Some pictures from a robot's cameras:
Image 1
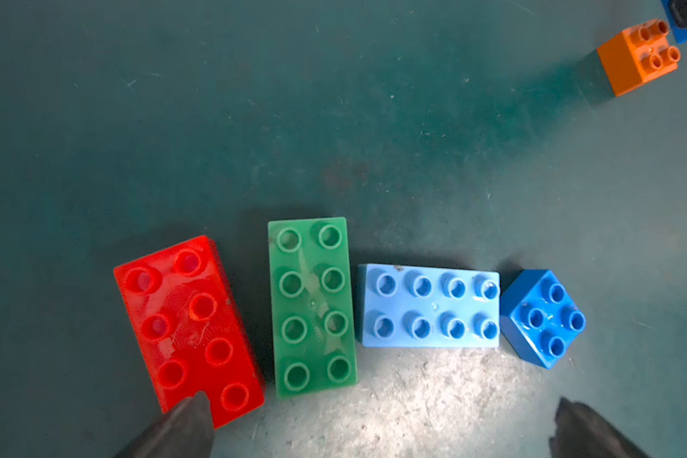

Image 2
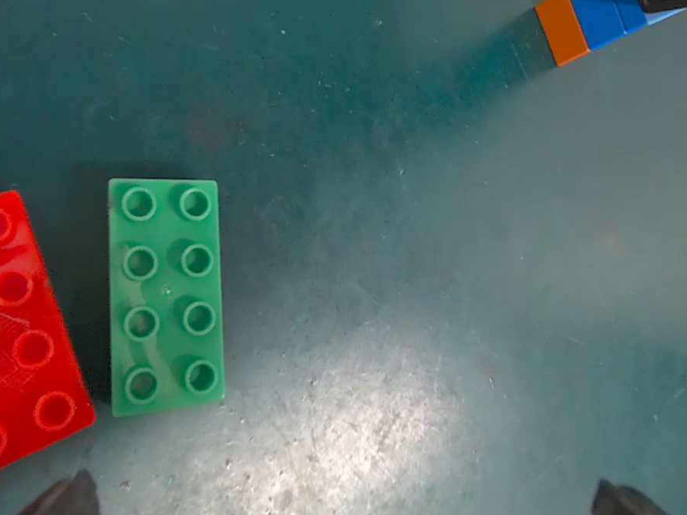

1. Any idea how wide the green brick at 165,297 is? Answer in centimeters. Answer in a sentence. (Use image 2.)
Width-wise, the green brick at 165,297 comes in at 3.1 cm.
